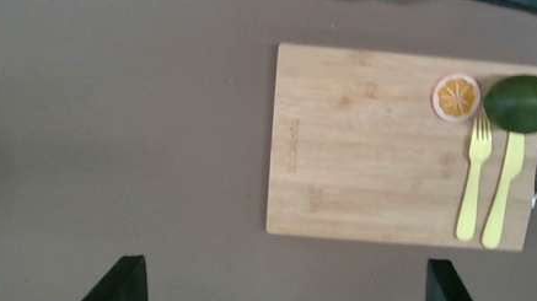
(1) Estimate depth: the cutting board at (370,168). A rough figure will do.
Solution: 0.58 meters.
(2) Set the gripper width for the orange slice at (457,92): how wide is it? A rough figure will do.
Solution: 0.06 meters.
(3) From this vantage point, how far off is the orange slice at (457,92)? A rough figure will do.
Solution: 0.55 meters.
